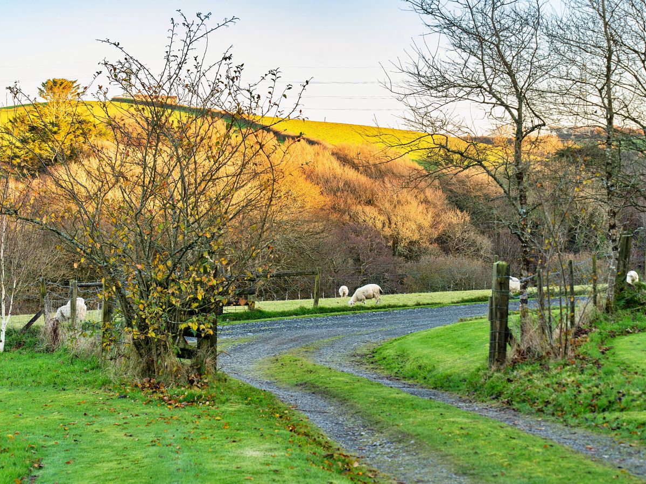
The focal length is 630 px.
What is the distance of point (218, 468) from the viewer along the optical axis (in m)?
7.44

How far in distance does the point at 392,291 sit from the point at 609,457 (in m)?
46.9

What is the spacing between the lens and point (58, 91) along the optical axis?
127ft

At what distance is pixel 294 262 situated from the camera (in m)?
49.4

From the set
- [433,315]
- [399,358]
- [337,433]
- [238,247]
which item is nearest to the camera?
[337,433]

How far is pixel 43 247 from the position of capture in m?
34.3

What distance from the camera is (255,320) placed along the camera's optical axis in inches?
1187

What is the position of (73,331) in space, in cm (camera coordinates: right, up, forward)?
(-677, -242, 1710)

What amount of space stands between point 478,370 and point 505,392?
5.75 ft

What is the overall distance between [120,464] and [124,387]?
5313mm

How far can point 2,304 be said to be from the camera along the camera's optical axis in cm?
1871

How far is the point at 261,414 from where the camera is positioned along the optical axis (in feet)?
36.1

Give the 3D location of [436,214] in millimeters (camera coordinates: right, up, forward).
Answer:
(11860, 2832, 66073)

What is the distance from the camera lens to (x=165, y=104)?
12809 millimetres

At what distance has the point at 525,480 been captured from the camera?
7425 millimetres

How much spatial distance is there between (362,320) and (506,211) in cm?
1226

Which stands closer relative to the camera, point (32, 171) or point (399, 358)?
point (399, 358)

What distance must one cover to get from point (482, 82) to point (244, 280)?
7614 mm

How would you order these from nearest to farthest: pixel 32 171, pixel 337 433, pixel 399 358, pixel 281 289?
pixel 337 433
pixel 399 358
pixel 32 171
pixel 281 289

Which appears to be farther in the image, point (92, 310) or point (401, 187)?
point (92, 310)

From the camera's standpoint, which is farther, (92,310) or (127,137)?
(92,310)

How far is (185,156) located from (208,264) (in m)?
2.20

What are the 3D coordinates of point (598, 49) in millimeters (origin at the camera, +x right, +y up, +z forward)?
(6906, 4831, 15921)
